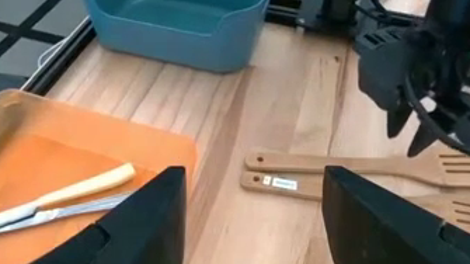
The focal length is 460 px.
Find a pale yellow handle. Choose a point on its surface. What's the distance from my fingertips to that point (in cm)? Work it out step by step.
Where the fingertips would meet: pixel (257, 190), depth ≈ 11.0 cm
Pale yellow handle: pixel (110, 179), depth ≈ 51.0 cm
Ahead = object depth - fingertip depth = 51.0 - 11.0 = 40.0 cm
Right of the fingertips ≈ -12.8 cm
Down from the fingertips ≈ 5.7 cm
Straight-line distance = sqrt(ahead^2 + right^2 + down^2) = sqrt(40.0^2 + (-12.8)^2 + 5.7^2) = 42.4 cm
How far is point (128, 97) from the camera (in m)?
0.630
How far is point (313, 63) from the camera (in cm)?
68.9
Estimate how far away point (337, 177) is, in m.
0.099
